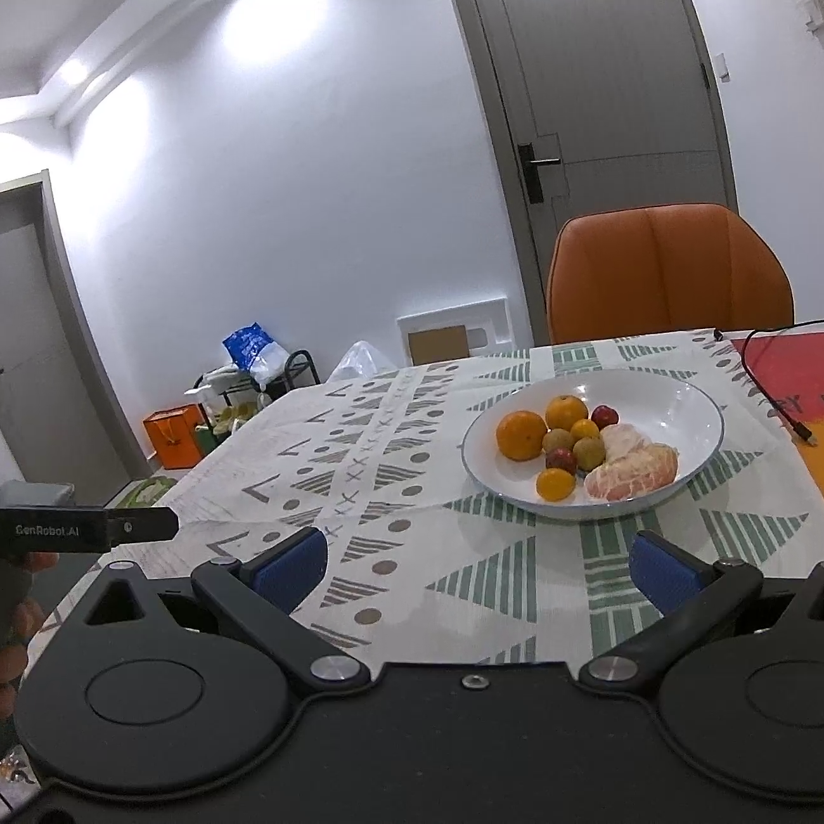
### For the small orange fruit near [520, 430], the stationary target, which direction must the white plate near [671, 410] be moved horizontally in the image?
Left.

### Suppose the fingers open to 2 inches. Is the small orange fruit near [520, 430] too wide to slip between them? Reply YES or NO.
NO.

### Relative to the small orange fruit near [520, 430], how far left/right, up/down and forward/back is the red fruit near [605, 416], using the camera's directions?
Right: 2.9 inches / up: 0.5 inches / forward: 0.4 inches.

